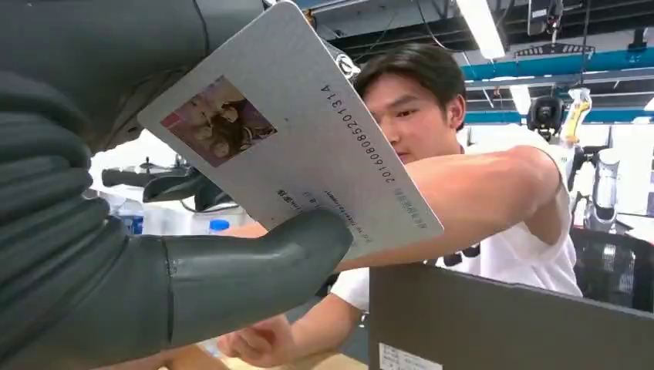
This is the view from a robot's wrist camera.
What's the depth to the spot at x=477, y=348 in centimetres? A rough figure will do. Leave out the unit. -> 28
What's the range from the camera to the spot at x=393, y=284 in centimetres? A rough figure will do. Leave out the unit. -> 32
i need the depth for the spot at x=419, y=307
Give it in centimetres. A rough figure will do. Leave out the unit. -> 31
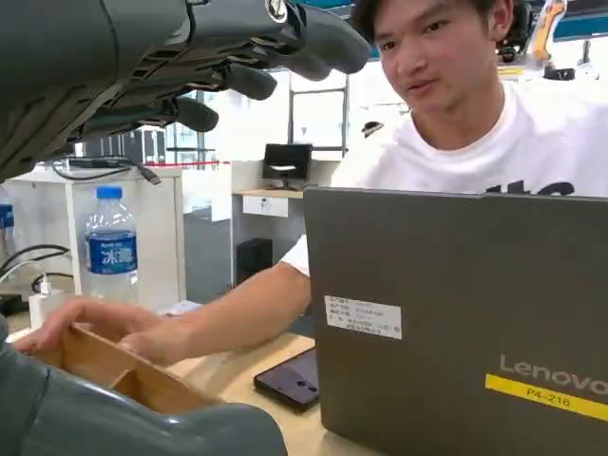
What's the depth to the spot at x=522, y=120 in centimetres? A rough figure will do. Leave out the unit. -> 52
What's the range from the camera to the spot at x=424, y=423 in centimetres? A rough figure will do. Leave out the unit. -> 34
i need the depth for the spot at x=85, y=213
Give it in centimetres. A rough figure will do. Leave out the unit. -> 52
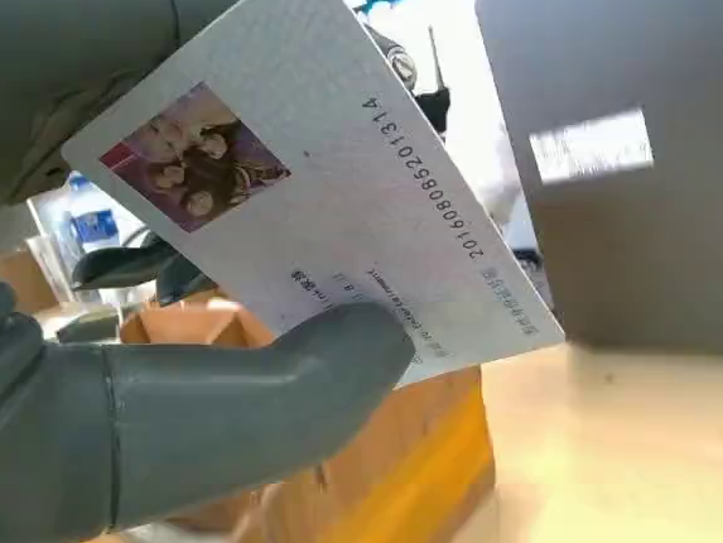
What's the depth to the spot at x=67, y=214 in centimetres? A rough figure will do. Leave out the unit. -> 89
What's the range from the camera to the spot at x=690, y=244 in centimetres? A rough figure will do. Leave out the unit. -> 30
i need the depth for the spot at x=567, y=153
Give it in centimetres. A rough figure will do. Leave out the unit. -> 32
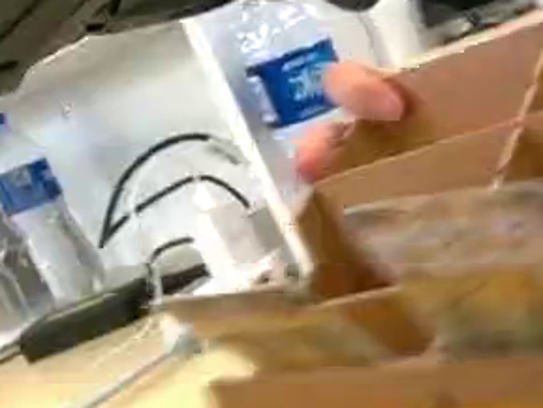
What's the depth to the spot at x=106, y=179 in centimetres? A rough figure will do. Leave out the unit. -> 99
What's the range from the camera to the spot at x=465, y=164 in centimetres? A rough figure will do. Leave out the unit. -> 32
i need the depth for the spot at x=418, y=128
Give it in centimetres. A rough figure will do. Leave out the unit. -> 37
